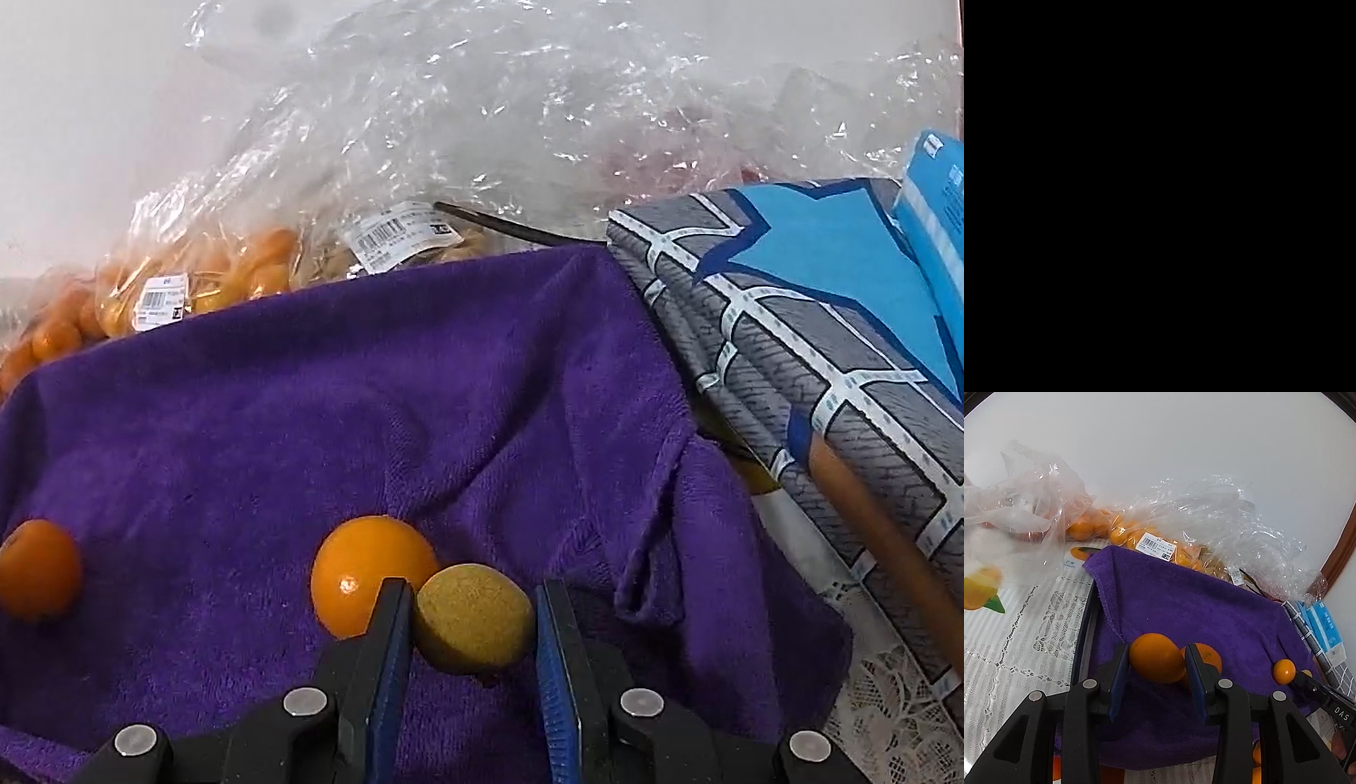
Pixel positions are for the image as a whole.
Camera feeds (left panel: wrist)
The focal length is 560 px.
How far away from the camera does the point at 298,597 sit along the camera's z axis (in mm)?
153

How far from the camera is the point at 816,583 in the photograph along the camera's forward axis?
5.17 inches

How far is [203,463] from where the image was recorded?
211mm

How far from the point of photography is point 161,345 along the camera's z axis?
24.9 centimetres

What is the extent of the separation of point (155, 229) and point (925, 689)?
0.467m

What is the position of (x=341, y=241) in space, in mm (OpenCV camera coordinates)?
(-73, -81, 284)

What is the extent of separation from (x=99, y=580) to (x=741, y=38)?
1.573ft

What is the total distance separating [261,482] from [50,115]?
39.5 cm

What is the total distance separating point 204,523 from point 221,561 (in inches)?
0.86

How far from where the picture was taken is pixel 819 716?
0.332 ft

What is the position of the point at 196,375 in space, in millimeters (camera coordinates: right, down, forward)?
(-140, -11, 250)

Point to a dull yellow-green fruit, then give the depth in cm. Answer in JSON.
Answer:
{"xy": [474, 619], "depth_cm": 10.0}

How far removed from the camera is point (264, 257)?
1.001 feet

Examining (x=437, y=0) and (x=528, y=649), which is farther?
(x=437, y=0)

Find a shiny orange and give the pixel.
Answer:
(368, 576)

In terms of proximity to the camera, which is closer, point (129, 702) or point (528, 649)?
point (528, 649)

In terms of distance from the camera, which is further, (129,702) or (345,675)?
(129,702)

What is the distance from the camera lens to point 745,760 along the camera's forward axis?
6.0 centimetres

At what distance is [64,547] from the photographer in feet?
0.526
